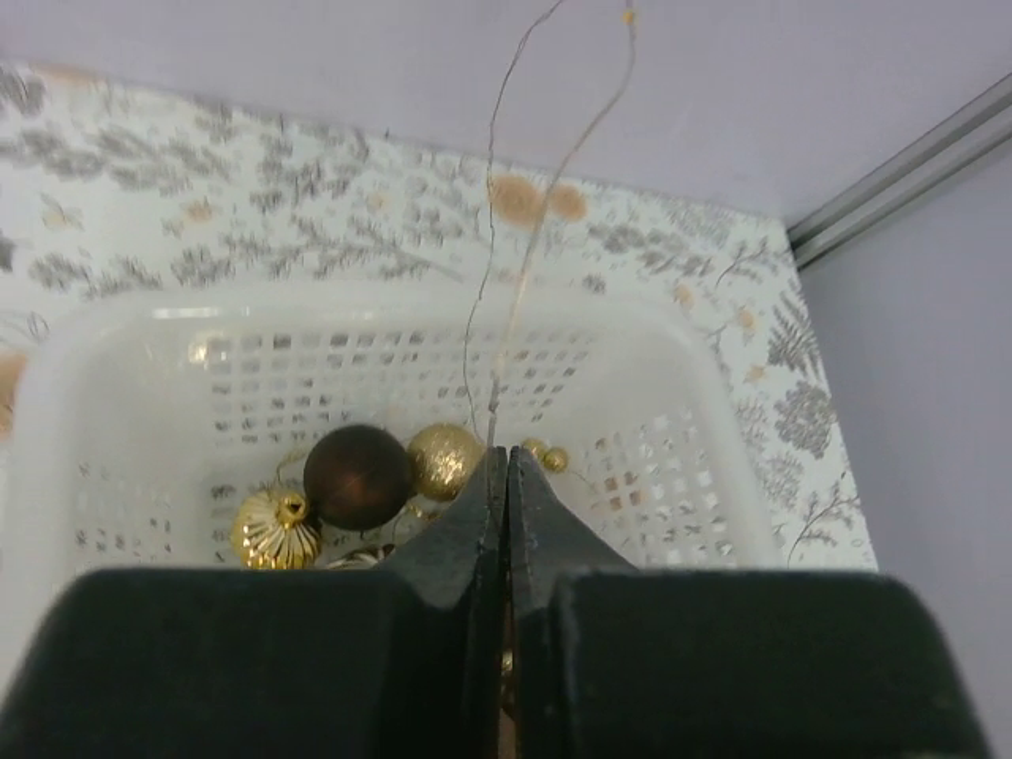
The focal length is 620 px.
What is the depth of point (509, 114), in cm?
38.3
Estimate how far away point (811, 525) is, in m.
0.421
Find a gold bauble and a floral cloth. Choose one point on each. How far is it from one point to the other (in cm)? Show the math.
Gold bauble: pixel (445, 451), depth ≈ 29.1 cm
Floral cloth: pixel (135, 188), depth ≈ 31.5 cm
Difference in the image plane ≈ 20.9 cm
Depth difference = 31.5 - 29.1 = 2.4 cm
Total distance = √(difference in the image plane² + depth difference²) = √(20.9² + 2.4²) = 21.0 cm
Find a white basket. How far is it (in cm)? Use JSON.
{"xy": [163, 404], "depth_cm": 22.5}
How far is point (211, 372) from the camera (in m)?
0.226
